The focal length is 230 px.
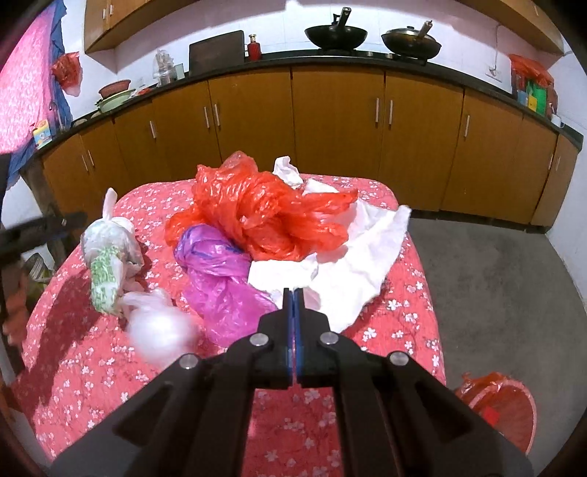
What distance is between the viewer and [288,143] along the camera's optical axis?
37.22 inches

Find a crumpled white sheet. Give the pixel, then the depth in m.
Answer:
(363, 264), 0.157 m

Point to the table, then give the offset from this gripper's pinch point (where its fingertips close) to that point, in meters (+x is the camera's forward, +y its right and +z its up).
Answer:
[410,312], offset (0.046, 0.106, -0.029)

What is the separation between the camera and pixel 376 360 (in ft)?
0.229

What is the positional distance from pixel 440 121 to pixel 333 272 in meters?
0.987

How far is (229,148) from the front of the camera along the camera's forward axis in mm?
999

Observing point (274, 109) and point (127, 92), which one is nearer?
point (274, 109)

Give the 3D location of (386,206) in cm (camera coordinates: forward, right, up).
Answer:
(30.1, 13.5, 4.7)

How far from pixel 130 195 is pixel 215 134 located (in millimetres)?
706

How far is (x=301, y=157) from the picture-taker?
3.215 ft

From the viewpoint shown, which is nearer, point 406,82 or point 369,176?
point 406,82

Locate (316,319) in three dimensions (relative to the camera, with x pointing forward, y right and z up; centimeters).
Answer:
(9.3, 1.0, -3.4)

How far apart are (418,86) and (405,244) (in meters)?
0.842

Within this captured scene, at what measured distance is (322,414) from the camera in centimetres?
11.9

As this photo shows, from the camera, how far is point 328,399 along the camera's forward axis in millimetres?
128

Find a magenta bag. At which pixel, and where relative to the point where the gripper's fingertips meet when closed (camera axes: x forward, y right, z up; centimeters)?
(223, 289), offset (2.9, -5.2, 0.0)

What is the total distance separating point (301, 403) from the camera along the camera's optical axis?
0.127 metres

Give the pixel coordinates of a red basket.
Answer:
(503,410)

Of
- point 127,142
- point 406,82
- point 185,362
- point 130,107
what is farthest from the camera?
point 127,142

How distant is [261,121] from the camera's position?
35.15 inches

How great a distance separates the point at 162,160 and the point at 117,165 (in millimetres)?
378

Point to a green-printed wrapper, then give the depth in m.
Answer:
(104, 282), 0.145 m

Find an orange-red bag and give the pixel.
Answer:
(264, 217)
